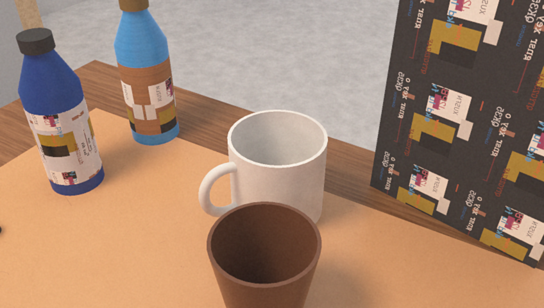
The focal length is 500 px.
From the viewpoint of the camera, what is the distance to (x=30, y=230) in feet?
1.565

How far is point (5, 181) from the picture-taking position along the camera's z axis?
0.534m

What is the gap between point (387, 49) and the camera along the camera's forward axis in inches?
106.25

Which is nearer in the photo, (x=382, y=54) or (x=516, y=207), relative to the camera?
(x=516, y=207)

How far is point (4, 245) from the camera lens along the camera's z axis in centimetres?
46.2

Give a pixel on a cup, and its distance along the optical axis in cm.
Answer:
(264, 255), 40.8 cm

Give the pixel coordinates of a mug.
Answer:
(272, 148)

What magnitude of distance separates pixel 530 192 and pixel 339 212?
17.3cm

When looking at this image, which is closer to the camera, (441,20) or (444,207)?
(441,20)

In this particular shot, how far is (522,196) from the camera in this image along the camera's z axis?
41.5 cm

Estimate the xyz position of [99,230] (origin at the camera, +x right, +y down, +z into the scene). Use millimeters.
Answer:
(-166, 74, 477)

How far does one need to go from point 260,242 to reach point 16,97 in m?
0.672

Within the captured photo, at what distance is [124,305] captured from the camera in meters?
0.410

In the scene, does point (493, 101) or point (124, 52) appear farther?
point (124, 52)

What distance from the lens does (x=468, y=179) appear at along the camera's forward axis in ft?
1.453

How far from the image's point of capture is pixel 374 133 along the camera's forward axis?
2.060m

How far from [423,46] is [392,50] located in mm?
29

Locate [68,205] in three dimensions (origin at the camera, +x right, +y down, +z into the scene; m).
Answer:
(-0.208, 0.053, 0.505)

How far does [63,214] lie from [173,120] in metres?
0.164

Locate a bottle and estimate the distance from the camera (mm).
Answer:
(145, 75), 532 mm
